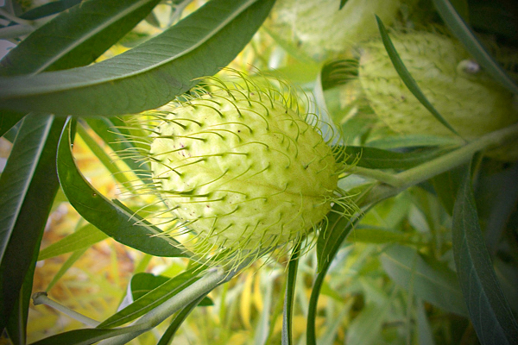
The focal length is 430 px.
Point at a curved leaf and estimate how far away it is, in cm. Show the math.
Pixel: (108, 209)
Edge pixels: (58, 164), (184, 255)
Size in the image = sqrt((184 - 58)**2 + (255 - 164)**2) = 155 px
Actual size ~ 5.3 cm
Distance from the camera = focal length * actual size / size in the image = 430 * 5.3 / 155 = 14.7 cm
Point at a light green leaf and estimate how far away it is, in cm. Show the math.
Pixel: (151, 299)
Edge pixels: (99, 328), (199, 275)
Size in the image = sqrt((199 - 99)**2 + (328 - 275)**2) = 113 px
Actual size ~ 3.8 cm
Distance from the camera = focal length * actual size / size in the image = 430 * 3.8 / 113 = 14.5 cm
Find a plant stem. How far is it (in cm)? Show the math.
Pixel: (62, 309)
Edge pixels: (32, 295), (97, 324)
Size in the image = sqrt((97 - 32)**2 + (324 - 295)**2) = 71 px
Actual size ~ 2.4 cm
Distance from the camera = focal length * actual size / size in the image = 430 * 2.4 / 71 = 14.5 cm
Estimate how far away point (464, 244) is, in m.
0.15
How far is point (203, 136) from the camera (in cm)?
12.6
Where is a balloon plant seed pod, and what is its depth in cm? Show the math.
Pixel: (242, 166)
Edge pixels: (138, 120), (354, 210)
Size in the image = sqrt((354 - 138)**2 + (210 - 120)**2) = 234 px
Actual size ~ 7.0 cm
Distance from the camera = focal length * actual size / size in the image = 430 * 7.0 / 234 = 12.9 cm
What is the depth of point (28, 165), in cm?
15.1
